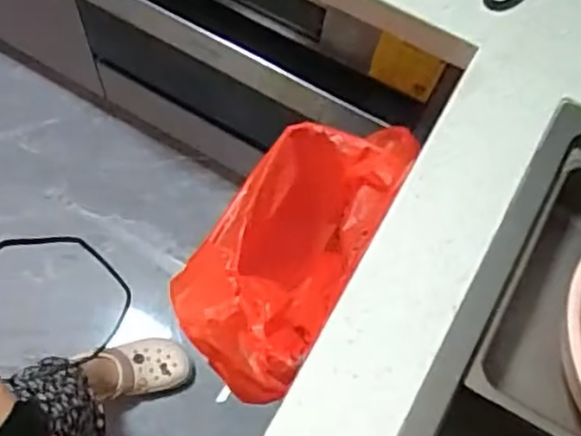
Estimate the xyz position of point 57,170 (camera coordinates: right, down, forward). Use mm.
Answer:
(-541, -109, 1525)

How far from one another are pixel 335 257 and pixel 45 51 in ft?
2.737

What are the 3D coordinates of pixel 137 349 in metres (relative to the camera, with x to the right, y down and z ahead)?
(-0.288, 0.247, 1.265)

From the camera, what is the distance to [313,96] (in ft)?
3.057

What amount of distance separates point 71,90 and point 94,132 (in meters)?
0.114

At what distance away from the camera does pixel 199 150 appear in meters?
1.431

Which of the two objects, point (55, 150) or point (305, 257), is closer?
point (305, 257)

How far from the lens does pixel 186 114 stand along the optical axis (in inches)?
51.25

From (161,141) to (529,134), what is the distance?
969 mm

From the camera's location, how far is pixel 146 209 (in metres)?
1.503

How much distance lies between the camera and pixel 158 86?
1.237 meters

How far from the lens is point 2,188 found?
59.09 inches

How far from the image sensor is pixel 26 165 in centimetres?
151.6

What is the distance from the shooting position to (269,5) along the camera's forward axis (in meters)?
0.899

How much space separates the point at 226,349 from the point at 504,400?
0.805 ft

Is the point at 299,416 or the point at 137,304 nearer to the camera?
the point at 299,416

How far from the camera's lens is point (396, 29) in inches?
30.50

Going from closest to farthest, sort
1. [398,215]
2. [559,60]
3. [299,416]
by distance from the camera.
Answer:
1. [299,416]
2. [398,215]
3. [559,60]

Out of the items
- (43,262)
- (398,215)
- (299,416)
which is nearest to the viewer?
(299,416)

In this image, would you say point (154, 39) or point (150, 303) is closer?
point (154, 39)

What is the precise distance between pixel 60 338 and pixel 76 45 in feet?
2.018

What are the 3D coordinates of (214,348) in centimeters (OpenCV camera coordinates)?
(-7.3, 12.2, 64.4)

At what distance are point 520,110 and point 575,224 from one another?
139mm
